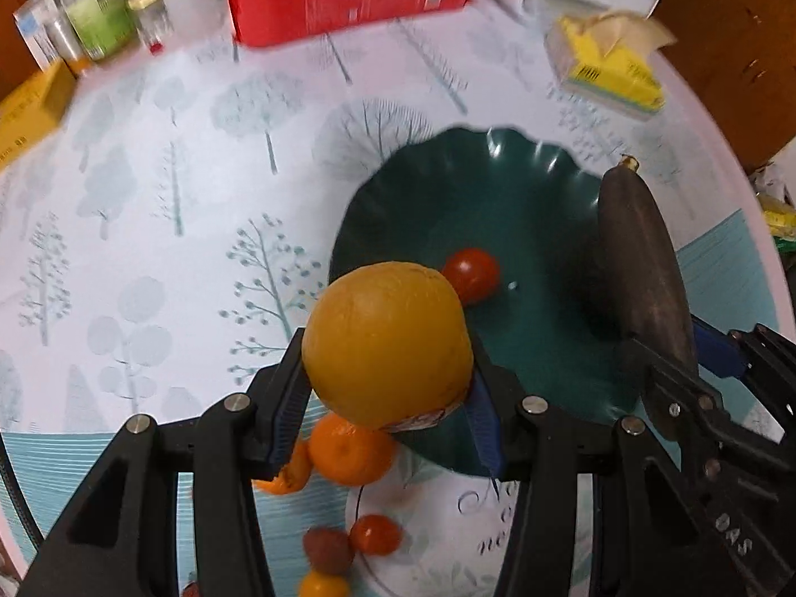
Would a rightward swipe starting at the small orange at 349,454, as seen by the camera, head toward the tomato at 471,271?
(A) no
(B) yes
B

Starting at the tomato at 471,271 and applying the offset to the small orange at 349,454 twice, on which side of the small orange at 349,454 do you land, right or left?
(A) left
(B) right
A

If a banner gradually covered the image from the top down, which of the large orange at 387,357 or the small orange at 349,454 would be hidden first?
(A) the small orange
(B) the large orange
B

